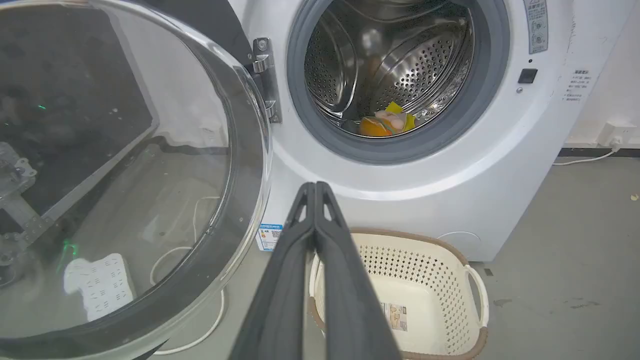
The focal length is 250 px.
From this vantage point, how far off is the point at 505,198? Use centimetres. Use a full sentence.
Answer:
From where the picture was taken, the point at 505,198 is about 47.9 centimeters away.
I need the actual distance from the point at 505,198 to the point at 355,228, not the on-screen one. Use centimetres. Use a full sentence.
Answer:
The Euclidean distance from the point at 505,198 to the point at 355,228 measures 31.0 centimeters.
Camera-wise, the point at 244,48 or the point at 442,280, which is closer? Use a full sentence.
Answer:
Of the point at 442,280 and the point at 244,48, the one nearer the lens is the point at 244,48.
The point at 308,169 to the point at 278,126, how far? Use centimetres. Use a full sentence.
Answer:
Going straight from the point at 308,169 to the point at 278,126 covers 10.9 centimeters.
